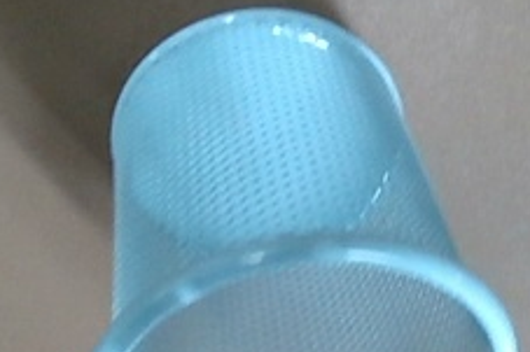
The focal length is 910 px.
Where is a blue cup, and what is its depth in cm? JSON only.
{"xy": [302, 308], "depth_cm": 24.2}
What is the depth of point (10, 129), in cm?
23.1
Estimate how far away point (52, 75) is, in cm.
22.4
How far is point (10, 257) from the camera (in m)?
0.255
